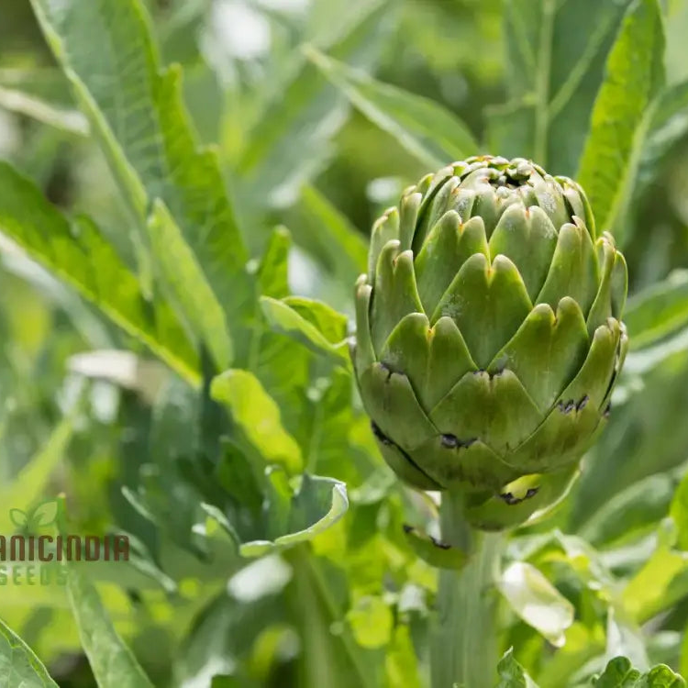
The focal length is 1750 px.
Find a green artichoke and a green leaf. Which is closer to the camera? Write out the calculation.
Green artichoke: at (489, 335), depth ≈ 52.5 cm
Green leaf: at (189, 287), depth ≈ 62.5 cm
Comparison: 52.5 < 62.5
Closer to the camera: green artichoke
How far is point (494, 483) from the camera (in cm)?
54.7
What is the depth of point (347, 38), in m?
0.779
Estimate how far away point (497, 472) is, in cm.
54.3
